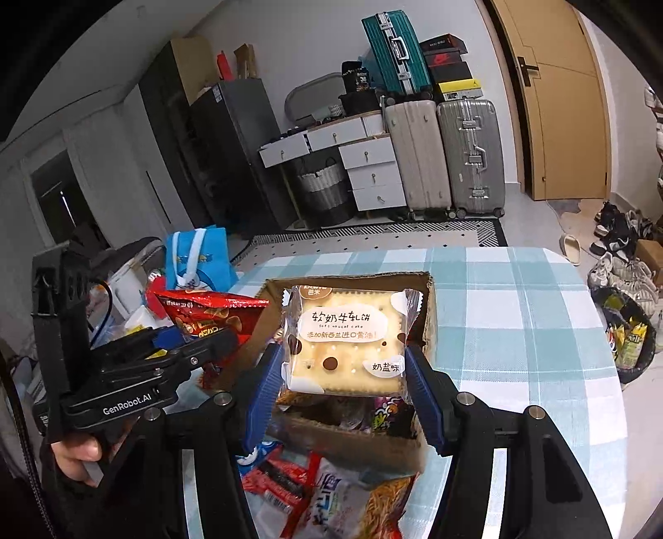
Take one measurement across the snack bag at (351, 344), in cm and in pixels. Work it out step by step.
Actual span ≈ 5.7 cm
Opposite edges: (350, 395), (354, 290)
Span in the image = √((354 − 350)² + (395 − 290)²) = 105 px
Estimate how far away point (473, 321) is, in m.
0.319
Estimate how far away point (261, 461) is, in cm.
20.2
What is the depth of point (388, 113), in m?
1.488
